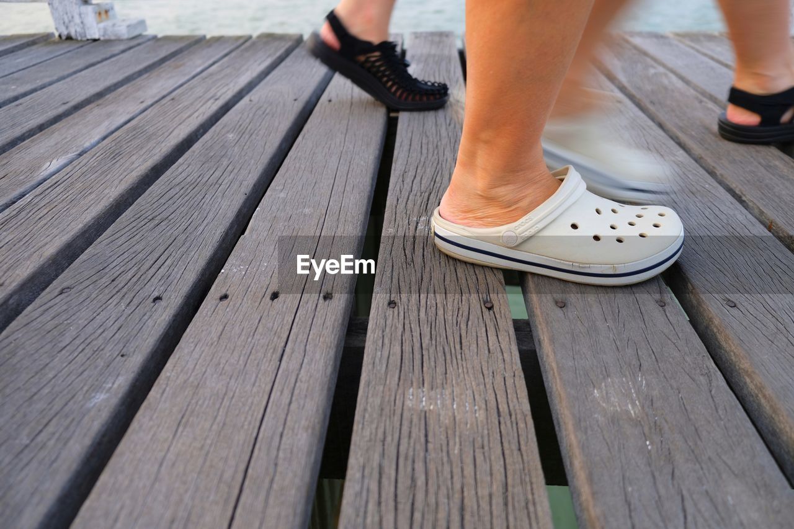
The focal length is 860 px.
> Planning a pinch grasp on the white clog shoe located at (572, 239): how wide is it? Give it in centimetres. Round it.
~12 cm.
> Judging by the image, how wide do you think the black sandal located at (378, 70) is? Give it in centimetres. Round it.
~9 cm.
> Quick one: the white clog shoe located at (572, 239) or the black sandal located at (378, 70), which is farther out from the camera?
The black sandal.
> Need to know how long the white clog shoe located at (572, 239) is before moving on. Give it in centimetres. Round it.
~26 cm.
